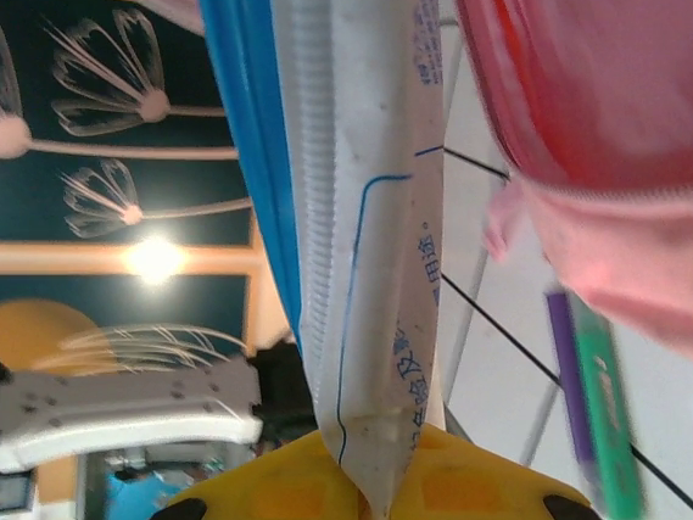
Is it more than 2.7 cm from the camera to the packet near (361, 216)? Yes.
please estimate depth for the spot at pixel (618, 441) 23.4 cm.
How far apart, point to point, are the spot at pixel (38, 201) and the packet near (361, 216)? 64.6 cm.
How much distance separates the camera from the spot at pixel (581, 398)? 25.6 cm.
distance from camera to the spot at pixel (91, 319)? 66.3 cm.
